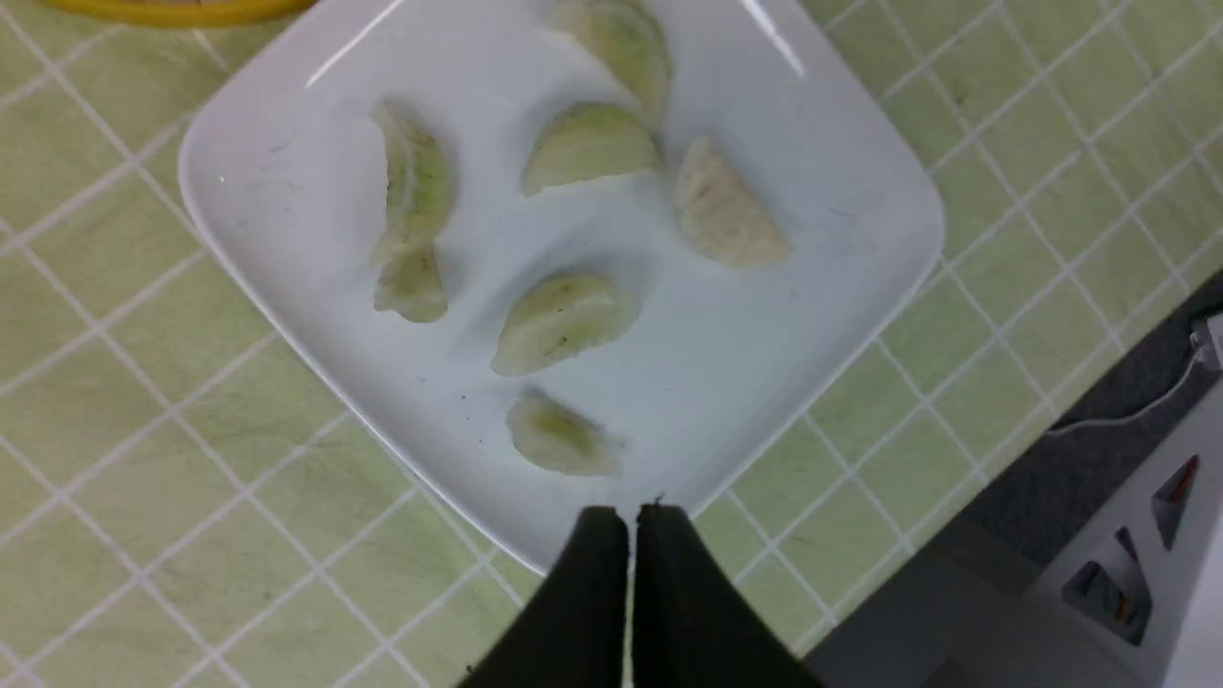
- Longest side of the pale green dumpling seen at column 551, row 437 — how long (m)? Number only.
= 0.049
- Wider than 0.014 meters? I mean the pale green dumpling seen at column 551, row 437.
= yes
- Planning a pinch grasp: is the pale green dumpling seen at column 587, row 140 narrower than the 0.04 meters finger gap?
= yes
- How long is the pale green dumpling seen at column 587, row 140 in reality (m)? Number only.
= 0.046
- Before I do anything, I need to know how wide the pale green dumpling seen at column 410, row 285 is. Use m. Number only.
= 0.025
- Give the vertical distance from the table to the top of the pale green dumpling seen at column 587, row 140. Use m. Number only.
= 0.022
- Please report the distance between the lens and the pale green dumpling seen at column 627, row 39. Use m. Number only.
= 0.337
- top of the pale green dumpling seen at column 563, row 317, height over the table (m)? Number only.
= 0.033
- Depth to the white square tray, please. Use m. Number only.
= 0.317
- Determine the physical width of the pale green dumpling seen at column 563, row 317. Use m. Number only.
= 0.031
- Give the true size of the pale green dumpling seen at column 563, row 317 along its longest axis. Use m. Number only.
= 0.051
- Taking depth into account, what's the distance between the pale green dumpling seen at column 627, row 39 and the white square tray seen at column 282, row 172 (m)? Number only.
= 0.140
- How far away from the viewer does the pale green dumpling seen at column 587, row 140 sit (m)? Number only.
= 0.332
